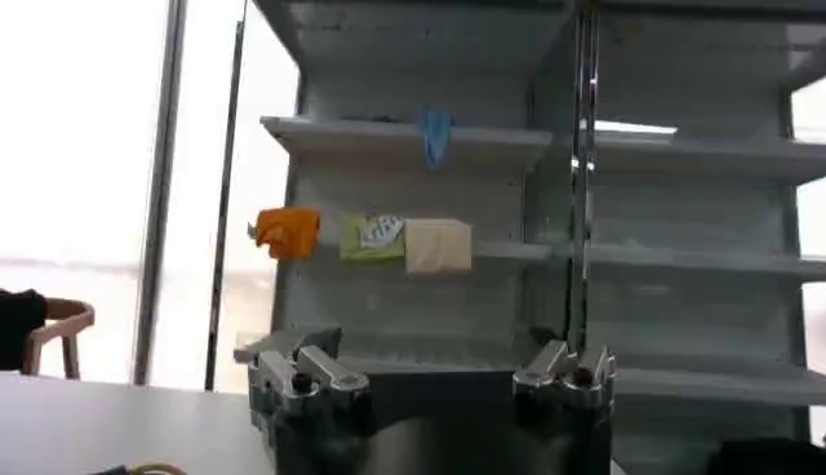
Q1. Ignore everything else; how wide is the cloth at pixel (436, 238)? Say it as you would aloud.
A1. nineteen centimetres

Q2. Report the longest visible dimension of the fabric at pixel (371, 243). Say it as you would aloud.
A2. eighteen centimetres

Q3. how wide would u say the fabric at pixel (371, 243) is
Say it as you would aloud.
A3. thirteen centimetres

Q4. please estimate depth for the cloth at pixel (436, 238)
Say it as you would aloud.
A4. one hundred twenty-three centimetres

